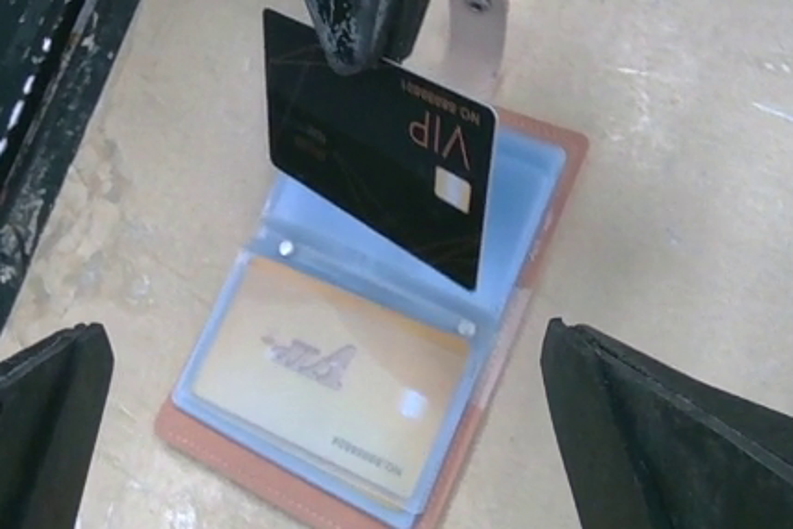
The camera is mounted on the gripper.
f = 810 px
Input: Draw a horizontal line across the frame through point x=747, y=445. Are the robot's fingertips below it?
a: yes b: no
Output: b: no
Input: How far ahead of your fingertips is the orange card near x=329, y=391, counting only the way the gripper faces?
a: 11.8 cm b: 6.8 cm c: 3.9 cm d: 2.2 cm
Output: b: 6.8 cm
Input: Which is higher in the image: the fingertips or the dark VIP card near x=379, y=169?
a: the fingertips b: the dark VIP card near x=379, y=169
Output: b: the dark VIP card near x=379, y=169
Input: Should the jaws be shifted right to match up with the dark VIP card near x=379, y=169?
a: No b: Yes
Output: b: Yes
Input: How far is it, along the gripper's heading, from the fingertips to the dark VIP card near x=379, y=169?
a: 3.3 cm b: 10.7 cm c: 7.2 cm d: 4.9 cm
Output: c: 7.2 cm
